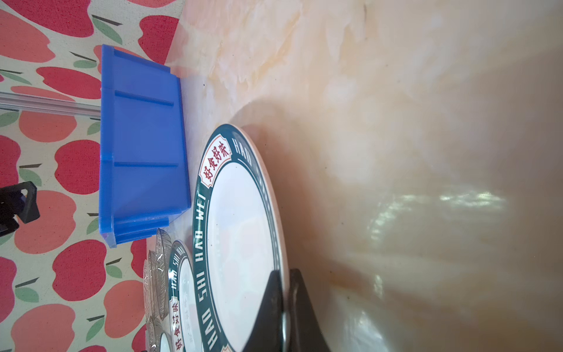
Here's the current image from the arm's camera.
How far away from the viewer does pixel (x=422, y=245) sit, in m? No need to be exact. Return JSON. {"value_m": 0.07}
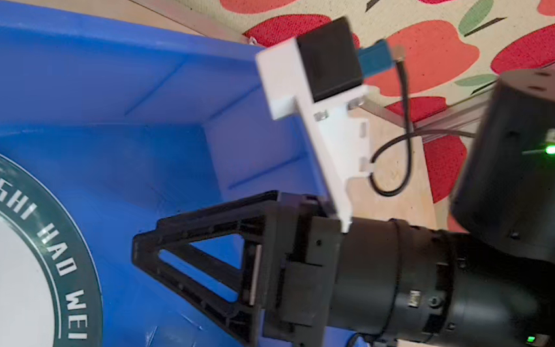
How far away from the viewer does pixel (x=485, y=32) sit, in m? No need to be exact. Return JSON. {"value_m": 0.66}
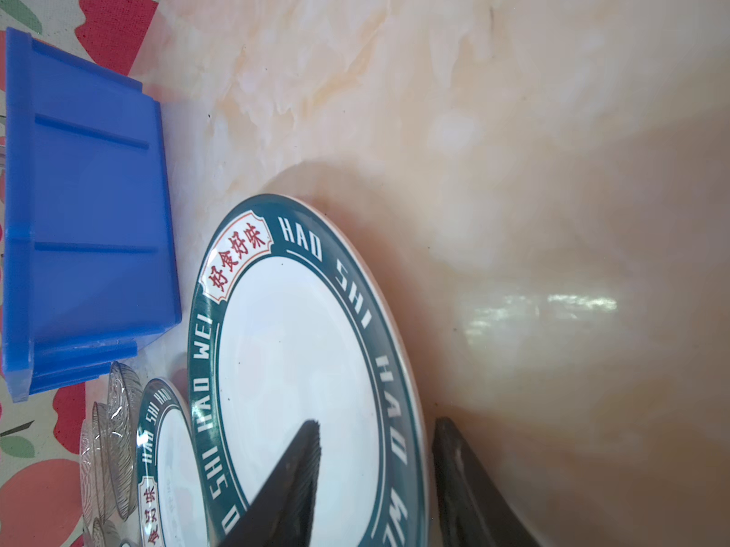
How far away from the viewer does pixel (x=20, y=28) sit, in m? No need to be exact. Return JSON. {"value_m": 0.39}
